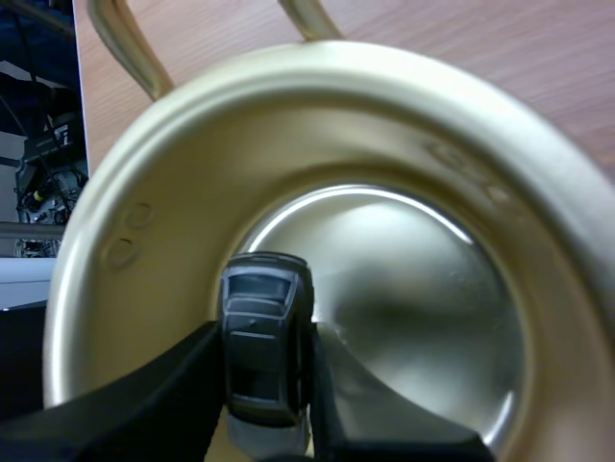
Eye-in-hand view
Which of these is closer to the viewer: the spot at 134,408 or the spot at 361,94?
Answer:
spot at 134,408
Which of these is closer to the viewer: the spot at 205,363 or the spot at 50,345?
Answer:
spot at 205,363
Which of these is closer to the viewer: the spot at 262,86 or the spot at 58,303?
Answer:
spot at 262,86
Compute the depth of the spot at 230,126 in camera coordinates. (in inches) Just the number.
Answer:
4.3
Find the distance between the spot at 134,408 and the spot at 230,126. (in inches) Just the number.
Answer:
3.0
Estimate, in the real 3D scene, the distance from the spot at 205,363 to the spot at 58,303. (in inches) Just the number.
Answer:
2.6
